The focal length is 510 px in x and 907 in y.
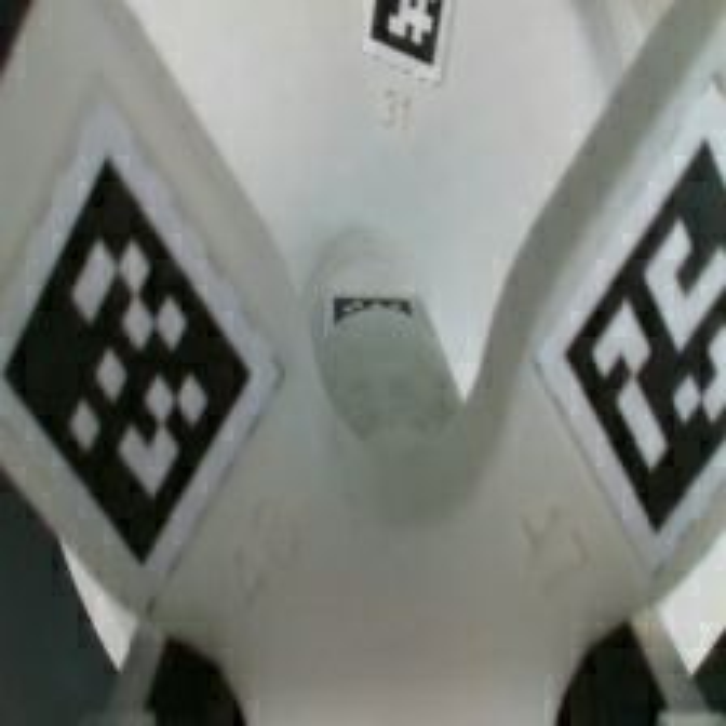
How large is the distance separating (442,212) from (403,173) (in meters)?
0.01

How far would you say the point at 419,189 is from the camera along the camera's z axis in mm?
163

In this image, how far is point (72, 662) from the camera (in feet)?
0.62

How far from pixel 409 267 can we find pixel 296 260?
3.7 centimetres

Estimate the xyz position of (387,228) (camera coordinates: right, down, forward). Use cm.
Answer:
(0.6, -2.3, 16.5)

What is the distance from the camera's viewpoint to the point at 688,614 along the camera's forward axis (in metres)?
0.17

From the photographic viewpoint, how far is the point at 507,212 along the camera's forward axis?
166 millimetres

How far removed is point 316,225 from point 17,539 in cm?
12.2

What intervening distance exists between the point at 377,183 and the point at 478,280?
0.125 ft

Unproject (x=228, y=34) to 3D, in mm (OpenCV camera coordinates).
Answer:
(-41, -54, 152)

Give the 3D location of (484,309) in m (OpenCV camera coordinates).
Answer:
(0.039, -0.009, 0.171)

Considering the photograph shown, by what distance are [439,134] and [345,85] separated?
3.1 cm

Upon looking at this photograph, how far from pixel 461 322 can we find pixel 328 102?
5.9 cm

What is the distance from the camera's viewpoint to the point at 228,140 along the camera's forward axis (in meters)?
0.16

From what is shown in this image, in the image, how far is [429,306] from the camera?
170 mm

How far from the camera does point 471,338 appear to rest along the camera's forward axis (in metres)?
0.17

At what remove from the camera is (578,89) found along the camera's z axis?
6.29 inches

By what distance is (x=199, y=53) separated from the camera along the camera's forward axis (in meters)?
0.15
